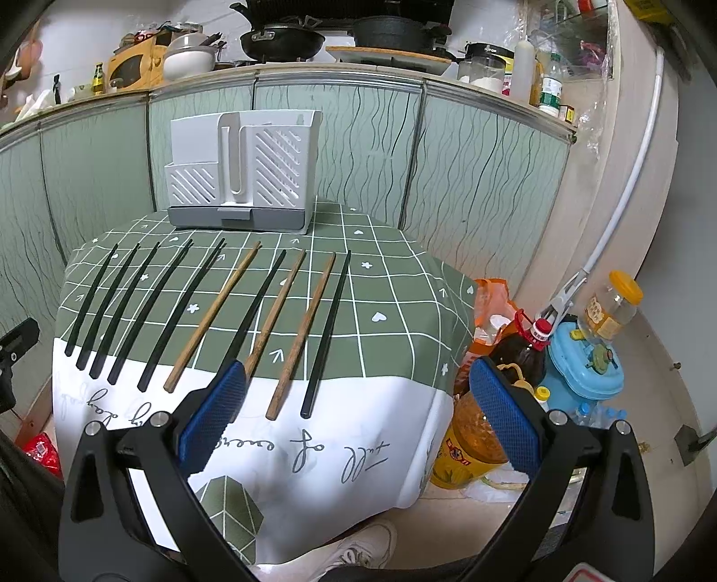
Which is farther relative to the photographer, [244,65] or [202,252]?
[244,65]

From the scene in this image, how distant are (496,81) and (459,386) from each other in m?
0.816

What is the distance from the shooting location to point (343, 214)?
0.495 meters

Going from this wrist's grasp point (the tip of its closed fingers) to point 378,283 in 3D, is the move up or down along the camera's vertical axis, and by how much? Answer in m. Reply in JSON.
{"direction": "up", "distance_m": 0.040}

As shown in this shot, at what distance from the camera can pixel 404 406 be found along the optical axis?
0.218m

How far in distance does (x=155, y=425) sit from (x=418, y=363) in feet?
0.730

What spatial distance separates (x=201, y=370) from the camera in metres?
0.197

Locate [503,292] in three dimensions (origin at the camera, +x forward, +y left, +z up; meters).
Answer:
(0.700, -0.420, -0.017)

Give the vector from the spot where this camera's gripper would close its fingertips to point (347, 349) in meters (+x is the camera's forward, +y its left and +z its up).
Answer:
(0.112, 0.008, -0.020)

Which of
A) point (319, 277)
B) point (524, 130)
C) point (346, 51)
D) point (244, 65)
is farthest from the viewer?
point (244, 65)

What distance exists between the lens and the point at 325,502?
14.0cm

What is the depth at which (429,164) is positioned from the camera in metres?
0.634

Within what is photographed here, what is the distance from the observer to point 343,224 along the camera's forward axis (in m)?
0.459

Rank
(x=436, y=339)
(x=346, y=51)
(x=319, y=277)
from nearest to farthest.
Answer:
(x=436, y=339) → (x=319, y=277) → (x=346, y=51)

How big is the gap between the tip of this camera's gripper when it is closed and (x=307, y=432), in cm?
8.4

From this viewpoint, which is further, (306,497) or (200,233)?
(200,233)

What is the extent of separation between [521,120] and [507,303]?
49.9cm

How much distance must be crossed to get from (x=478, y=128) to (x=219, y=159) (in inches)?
23.19

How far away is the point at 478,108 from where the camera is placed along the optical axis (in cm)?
52.8

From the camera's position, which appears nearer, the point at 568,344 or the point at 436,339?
the point at 436,339

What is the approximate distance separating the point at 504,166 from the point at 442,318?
545 millimetres

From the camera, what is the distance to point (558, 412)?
64mm

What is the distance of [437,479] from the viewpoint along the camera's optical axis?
1.528ft

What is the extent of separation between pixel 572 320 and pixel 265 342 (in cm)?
80.3

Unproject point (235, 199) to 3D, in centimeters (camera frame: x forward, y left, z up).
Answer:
(37.5, 18.1, 13.1)

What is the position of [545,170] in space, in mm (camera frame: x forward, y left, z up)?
(576, -522, 319)

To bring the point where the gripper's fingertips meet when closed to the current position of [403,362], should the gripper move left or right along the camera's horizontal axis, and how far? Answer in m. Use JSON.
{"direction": "right", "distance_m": 0.041}
